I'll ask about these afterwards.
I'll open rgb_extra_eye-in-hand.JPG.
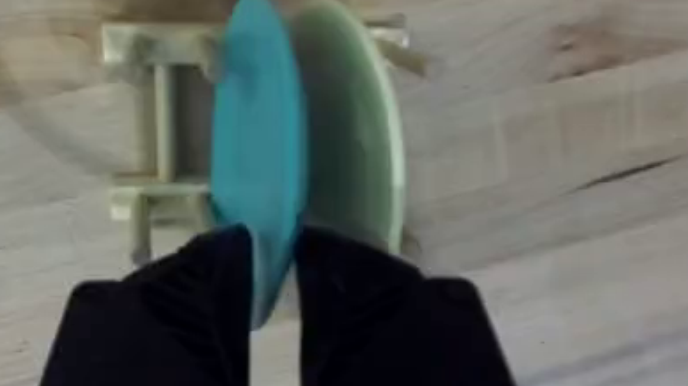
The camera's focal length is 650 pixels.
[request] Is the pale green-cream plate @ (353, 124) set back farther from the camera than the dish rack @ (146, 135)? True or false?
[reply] false
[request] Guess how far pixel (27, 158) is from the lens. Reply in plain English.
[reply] Estimated at 26.3 cm.
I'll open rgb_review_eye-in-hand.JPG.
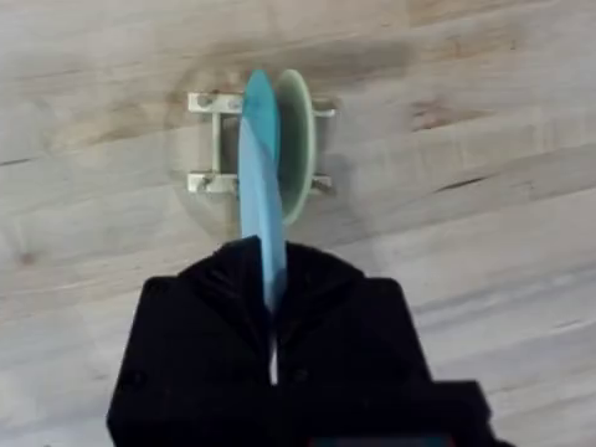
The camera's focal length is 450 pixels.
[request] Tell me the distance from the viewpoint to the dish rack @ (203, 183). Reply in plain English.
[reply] Close to 38.9 cm.
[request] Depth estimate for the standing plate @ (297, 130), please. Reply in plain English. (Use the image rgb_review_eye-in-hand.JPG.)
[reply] The standing plate @ (297, 130) sits about 30.8 cm away.
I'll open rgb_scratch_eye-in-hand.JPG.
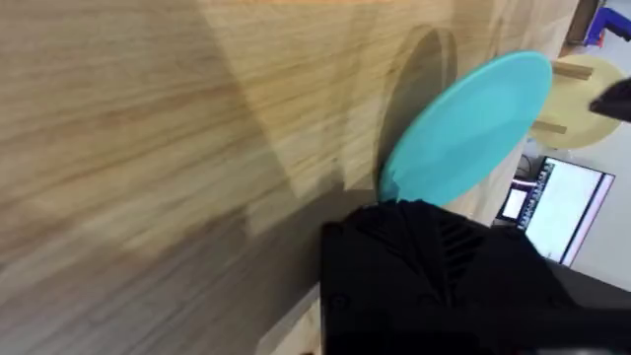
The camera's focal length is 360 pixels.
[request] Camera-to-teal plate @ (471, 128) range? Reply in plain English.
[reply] The depth is 19.7 cm.
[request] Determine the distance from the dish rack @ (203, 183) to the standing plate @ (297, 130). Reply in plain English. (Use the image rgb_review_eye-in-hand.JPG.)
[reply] Somewhere around 11.8 cm.
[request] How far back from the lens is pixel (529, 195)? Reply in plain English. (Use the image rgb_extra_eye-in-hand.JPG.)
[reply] Estimated at 34.1 cm.
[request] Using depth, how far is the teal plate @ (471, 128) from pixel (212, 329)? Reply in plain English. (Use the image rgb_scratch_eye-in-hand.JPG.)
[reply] Approximately 16.4 cm.
